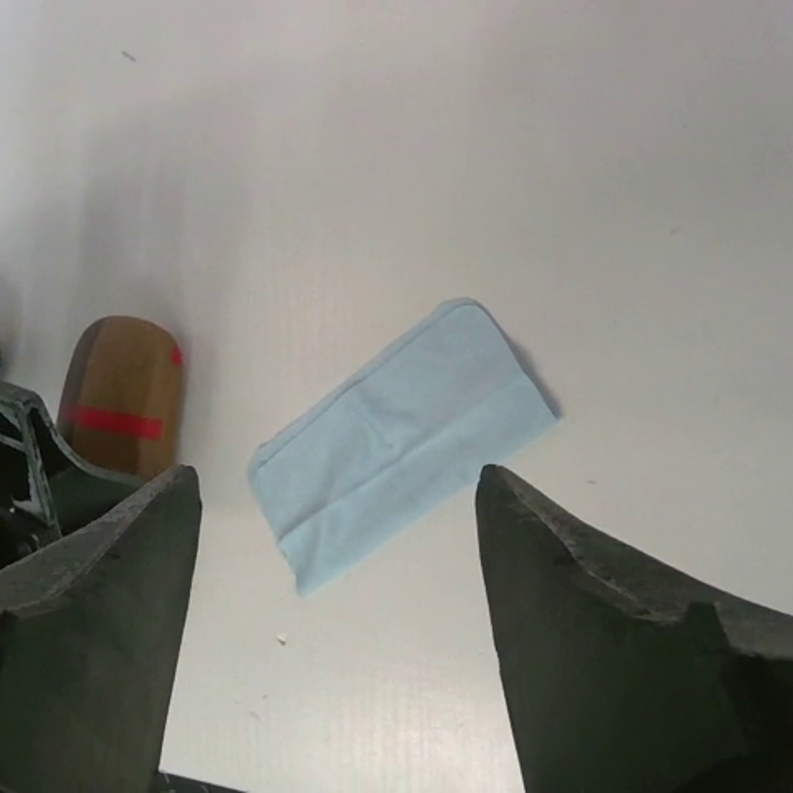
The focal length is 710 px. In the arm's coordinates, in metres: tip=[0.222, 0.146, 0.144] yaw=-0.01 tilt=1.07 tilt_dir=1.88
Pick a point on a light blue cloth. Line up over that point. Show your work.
Light blue cloth: pixel (438, 408)
Going straight down, the gripper lands at: (522, 472)
Error right in the picture ≈ -0.033 m
Error up in the picture ≈ 0.026 m
Picture right, in the arm's axes = (cos(yaw), sin(yaw)) = (cos(-0.01), sin(-0.01)) = (1.000, -0.010)
Picture up, in the arm's axes = (-sin(yaw), cos(yaw)) = (0.010, 1.000)
Move = error right · picture right + error up · picture up = -0.033 · (1.000, -0.010) + 0.026 · (0.010, 1.000) = (-0.033, 0.026) m
New position = tip + move = (0.222, 0.146) + (-0.033, 0.026) = (0.189, 0.172) m
Length of the move = √((-0.033)² + 0.026²) = 0.042 m
Lined up before moving (within 0.02 m)? 0.042 ≥ 0.02, so no
